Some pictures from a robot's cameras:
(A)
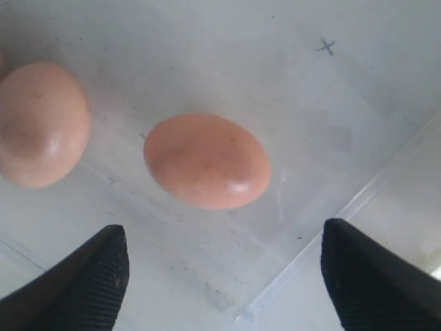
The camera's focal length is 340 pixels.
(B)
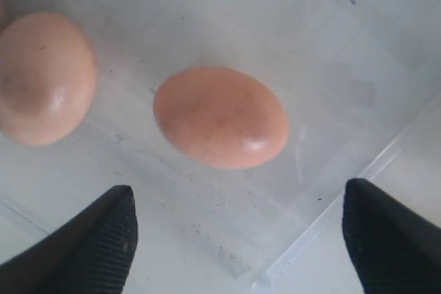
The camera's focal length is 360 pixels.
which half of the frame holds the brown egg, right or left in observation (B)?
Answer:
left
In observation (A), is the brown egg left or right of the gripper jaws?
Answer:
left
